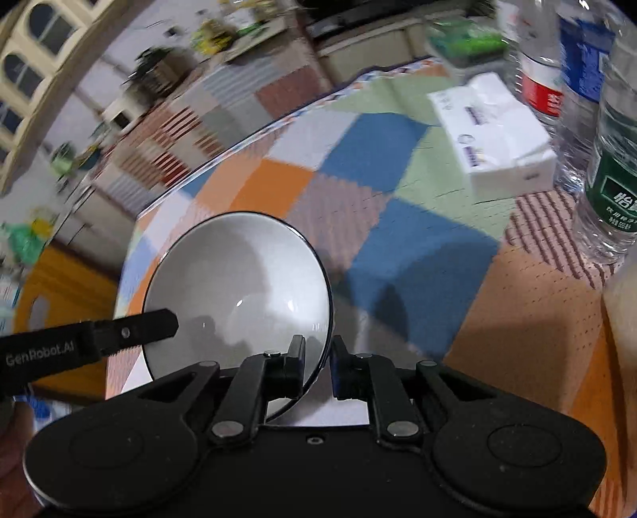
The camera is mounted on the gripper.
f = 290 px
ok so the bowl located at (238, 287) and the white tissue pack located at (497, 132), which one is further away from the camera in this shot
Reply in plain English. Comparing the bowl located at (238, 287) with the white tissue pack located at (497, 132), the object at greater depth is the white tissue pack.
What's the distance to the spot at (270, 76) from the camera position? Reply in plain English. In this image, the depth of the spot at (270, 76) is roughly 38.6 inches.
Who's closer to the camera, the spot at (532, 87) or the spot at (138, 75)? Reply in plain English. Looking at the spot at (532, 87) and the spot at (138, 75), the camera sits closer to the spot at (532, 87).
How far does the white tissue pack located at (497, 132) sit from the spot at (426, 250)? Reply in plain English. The straight-line distance between the spot at (426, 250) and the white tissue pack located at (497, 132) is 5.3 inches.
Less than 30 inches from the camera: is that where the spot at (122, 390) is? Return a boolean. true
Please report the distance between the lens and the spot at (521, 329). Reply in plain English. Along the camera's viewing axis, the spot at (521, 329) is 7.6 inches out.
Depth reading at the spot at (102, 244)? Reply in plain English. In camera coordinates, the spot at (102, 244) has a depth of 68.0 inches.
